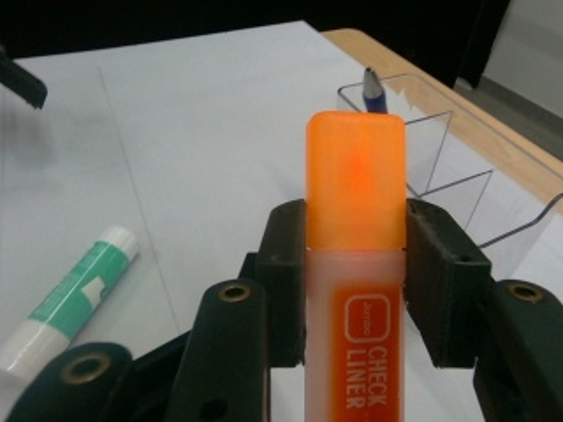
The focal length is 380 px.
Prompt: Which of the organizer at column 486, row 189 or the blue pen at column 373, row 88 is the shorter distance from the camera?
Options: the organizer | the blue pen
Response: the blue pen

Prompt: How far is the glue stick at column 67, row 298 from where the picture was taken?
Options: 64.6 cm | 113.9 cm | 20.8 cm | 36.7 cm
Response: 20.8 cm

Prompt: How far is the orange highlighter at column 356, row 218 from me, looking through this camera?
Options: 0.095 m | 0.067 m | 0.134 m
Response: 0.095 m

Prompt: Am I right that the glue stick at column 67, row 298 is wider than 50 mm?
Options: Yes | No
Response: No

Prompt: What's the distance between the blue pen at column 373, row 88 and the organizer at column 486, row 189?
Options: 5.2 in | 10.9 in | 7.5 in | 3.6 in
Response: 3.6 in

